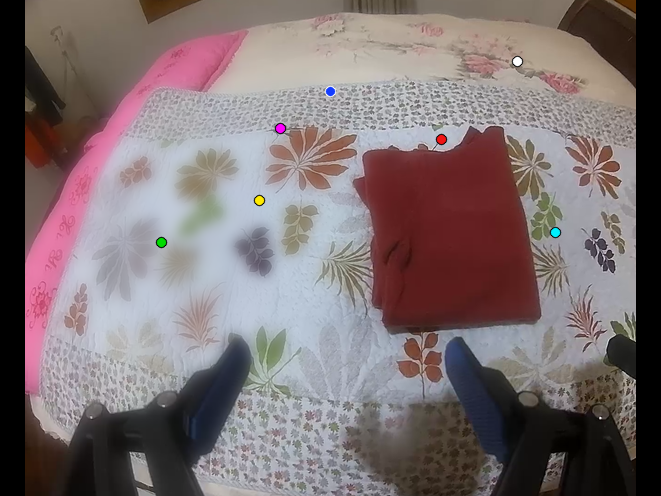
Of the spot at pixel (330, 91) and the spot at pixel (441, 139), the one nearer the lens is the spot at pixel (441, 139).
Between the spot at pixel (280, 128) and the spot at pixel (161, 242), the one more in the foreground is the spot at pixel (161, 242).
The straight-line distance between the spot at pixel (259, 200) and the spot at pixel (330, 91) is 32.9 cm.
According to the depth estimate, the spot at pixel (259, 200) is 47.1 cm from the camera.
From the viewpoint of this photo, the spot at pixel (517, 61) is 58.4 cm away.
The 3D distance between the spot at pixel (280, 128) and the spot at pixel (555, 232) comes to 54.8 cm.
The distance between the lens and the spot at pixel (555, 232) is 36.7 cm.
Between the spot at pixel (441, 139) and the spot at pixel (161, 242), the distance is 54.4 cm.
